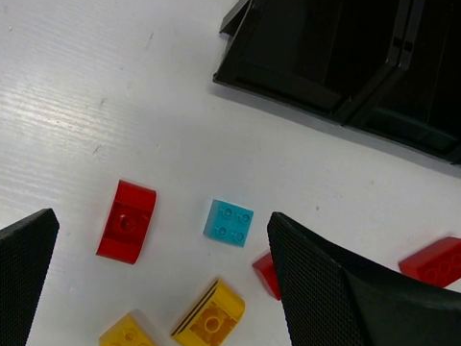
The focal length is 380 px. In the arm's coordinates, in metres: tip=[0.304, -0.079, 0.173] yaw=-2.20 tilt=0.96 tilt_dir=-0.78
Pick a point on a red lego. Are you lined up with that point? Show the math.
Red lego: at (129, 221)
Where the gripper would land, going straight down: (128, 206)
Error right in the image ≈ 0.001 m
Error up in the image ≈ -0.012 m
Image right, in the arm's axes = (cos(yaw), sin(yaw)) = (cos(-2.20), sin(-2.20)) = (-0.589, -0.808)
Image up, in the arm's axes = (-sin(yaw), cos(yaw)) = (0.808, -0.589)
Move = error right · image right + error up · image up = 0.001 · (-0.589, -0.808) + (-0.012) · (0.808, -0.589) = (-0.010, 0.006) m
New position = tip + move = (0.304, -0.079) + (-0.010, 0.006) = (0.294, -0.073) m
Distance to move = √((-0.010)² + 0.006²) = 0.012 m
Lined up (within 0.02 m)? 0.012 < 0.02, so yes
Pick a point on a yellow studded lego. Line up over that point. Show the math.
Yellow studded lego: at (126, 344)
Where the gripper would land, going straight down: (128, 206)
Error right in the image ≈ 0.001 m
Error up in the image ≈ -0.107 m
Image right, in the arm's axes = (cos(yaw), sin(yaw)) = (cos(-2.20), sin(-2.20)) = (-0.589, -0.808)
Image up, in the arm's axes = (-sin(yaw), cos(yaw)) = (0.808, -0.589)
Move = error right · image right + error up · image up = 0.001 · (-0.589, -0.808) + (-0.107) · (0.808, -0.589) = (-0.087, 0.062) m
New position = tip + move = (0.304, -0.079) + (-0.087, 0.062) = (0.217, -0.017) m
Distance to move = √((-0.087)² + 0.062²) = 0.107 m
Lined up before the move (within 0.02 m)? 0.107 ≥ 0.02, so no
